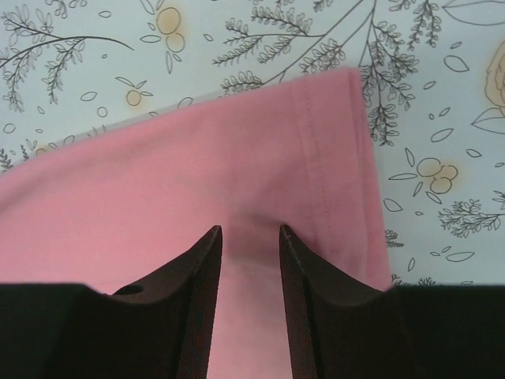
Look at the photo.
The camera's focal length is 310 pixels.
### Is the fingertip distance to the pink cloth at (97, 212) shorter than 7.5 cm? (yes/no)
no

